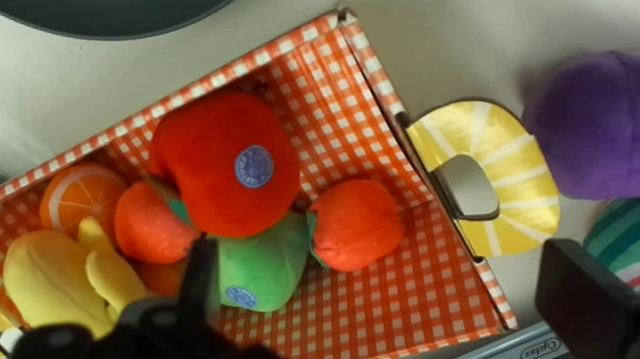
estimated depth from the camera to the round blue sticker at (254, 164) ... 0.292 meters
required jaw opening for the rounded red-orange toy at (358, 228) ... 0.050 meters
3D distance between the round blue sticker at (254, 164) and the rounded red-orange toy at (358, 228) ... 0.076 meters
